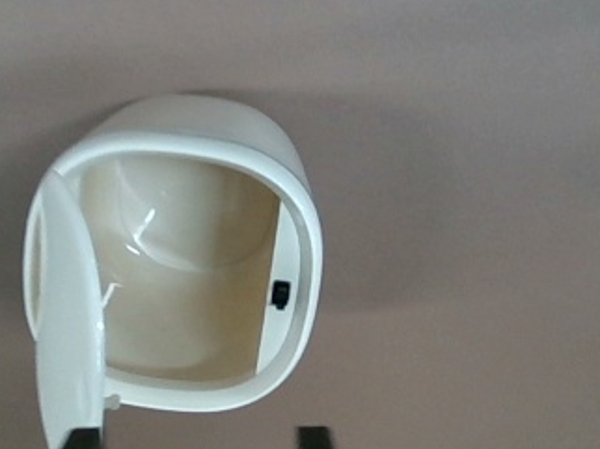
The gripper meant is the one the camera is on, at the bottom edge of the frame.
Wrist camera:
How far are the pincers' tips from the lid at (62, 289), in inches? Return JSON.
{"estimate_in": 6.8}
